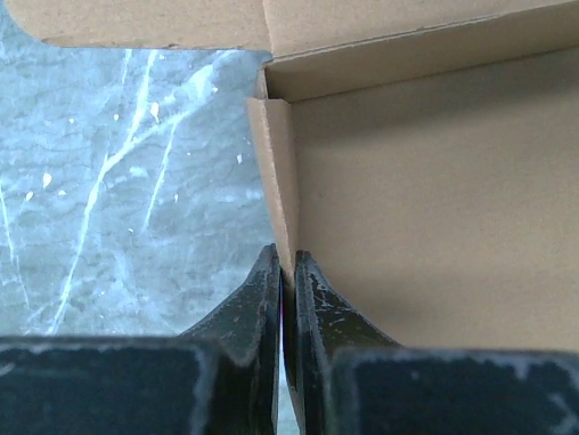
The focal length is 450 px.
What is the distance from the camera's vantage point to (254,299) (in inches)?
4.04

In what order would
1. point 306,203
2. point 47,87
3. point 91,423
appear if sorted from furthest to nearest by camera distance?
point 47,87 > point 306,203 > point 91,423

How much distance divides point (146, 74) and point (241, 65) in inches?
1.86

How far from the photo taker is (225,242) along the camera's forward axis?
0.760 feet

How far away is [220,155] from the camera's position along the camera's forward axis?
0.225 meters

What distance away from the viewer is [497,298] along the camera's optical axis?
196 millimetres

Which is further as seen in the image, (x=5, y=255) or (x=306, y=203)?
(x=5, y=255)

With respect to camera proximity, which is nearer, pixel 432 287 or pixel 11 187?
pixel 432 287

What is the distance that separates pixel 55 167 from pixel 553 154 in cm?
23.7

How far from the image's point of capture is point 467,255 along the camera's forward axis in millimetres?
193

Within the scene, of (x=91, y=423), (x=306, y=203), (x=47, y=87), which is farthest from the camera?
(x=47, y=87)

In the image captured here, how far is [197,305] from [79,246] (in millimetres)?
69

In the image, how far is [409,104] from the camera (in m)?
0.183

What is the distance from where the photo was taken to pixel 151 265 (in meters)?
0.234

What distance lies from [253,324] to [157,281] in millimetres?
162

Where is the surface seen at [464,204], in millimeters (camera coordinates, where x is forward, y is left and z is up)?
(189, -75, 5)

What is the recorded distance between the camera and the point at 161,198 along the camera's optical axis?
0.229m

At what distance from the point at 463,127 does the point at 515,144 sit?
0.025 meters

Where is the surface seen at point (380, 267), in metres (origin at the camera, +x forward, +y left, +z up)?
(0.188, -0.038, -0.021)

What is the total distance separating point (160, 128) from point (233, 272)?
0.269 ft

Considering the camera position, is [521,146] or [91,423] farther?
[521,146]

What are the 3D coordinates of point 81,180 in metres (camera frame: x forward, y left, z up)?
(0.229, 0.107, 0.019)

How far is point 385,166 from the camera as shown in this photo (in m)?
0.185
